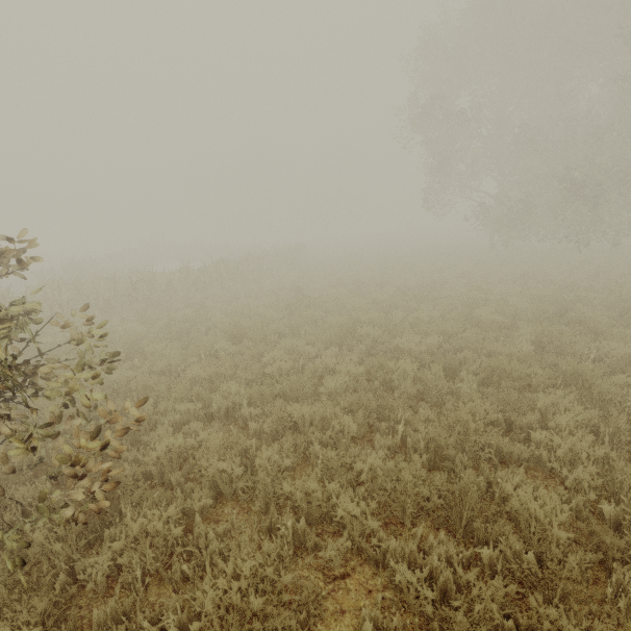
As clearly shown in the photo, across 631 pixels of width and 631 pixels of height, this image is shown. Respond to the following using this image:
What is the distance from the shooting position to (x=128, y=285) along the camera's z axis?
15.7 m

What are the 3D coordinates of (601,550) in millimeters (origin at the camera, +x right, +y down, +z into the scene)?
(2793, 2298, 3266)

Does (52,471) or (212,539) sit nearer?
(212,539)

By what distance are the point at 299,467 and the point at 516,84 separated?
3233 centimetres

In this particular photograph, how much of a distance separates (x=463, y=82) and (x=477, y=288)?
16.5 meters

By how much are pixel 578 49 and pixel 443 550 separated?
25143 millimetres

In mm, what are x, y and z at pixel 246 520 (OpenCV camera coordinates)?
(-843, 2488, 3994)

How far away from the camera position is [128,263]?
1171 inches

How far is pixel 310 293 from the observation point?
14485 millimetres

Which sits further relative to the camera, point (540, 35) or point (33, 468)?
point (540, 35)

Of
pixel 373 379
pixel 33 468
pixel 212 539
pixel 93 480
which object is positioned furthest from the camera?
pixel 373 379

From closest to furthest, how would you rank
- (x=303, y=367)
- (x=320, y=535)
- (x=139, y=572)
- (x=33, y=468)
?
(x=139, y=572)
(x=320, y=535)
(x=33, y=468)
(x=303, y=367)

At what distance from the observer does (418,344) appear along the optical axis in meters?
8.13

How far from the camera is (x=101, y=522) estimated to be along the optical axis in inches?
152

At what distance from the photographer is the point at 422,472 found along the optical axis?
3782mm

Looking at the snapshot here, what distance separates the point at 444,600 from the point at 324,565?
115 cm

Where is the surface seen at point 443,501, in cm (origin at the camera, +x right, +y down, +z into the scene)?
(139, 202, 361)

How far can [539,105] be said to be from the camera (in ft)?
78.3

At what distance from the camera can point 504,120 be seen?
21.3 metres

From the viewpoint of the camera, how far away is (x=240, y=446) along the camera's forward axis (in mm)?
4637

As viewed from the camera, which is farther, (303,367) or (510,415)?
(303,367)
